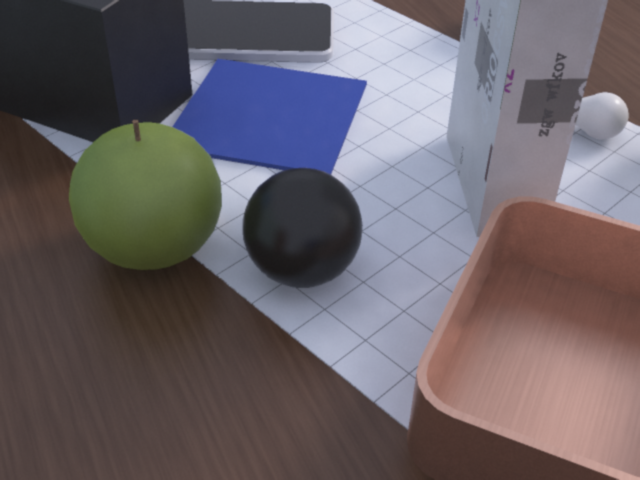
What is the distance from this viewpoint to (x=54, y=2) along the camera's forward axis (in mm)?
443

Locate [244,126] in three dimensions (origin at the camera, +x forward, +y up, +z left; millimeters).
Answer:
(508, 68, 45)

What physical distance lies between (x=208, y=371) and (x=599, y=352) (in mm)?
175

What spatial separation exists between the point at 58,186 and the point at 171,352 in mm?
141

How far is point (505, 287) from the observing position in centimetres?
41.2

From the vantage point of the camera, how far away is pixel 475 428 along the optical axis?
306 mm

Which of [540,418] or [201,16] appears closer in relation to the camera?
[540,418]

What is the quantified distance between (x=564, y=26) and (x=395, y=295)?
0.14 m

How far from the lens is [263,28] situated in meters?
0.59

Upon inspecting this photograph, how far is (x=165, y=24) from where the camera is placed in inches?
19.11

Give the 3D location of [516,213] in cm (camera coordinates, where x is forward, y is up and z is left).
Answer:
(40.3, 1.2, -9.3)

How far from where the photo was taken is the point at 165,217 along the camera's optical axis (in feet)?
1.25

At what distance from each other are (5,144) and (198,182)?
0.557 ft

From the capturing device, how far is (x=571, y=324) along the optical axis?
39.5 cm

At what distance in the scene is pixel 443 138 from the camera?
1.667ft

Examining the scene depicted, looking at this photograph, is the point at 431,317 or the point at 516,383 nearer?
the point at 516,383

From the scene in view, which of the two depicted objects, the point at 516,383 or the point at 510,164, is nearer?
the point at 516,383
